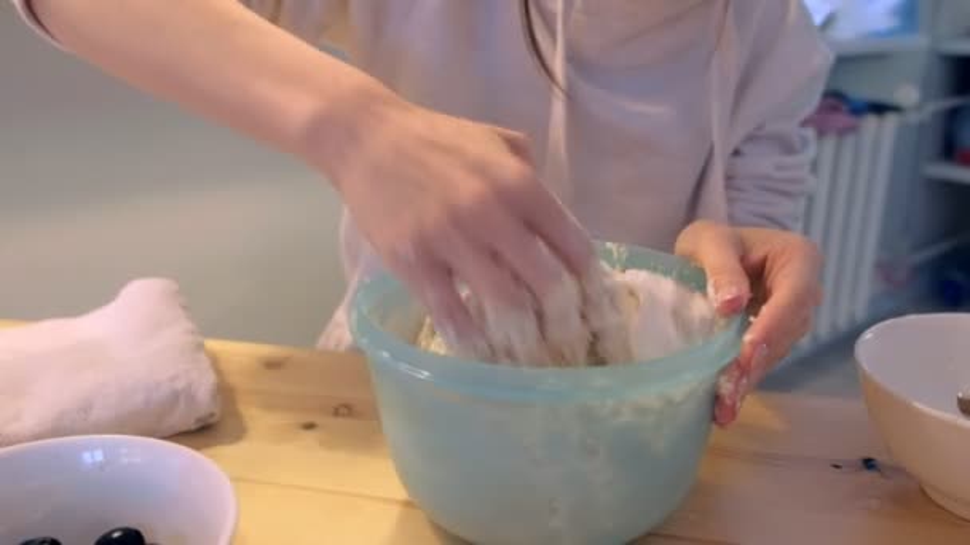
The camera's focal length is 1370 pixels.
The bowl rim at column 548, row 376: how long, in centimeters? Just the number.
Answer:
23
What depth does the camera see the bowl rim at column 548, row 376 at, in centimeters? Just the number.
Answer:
80
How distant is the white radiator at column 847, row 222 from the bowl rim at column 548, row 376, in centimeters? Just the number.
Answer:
219
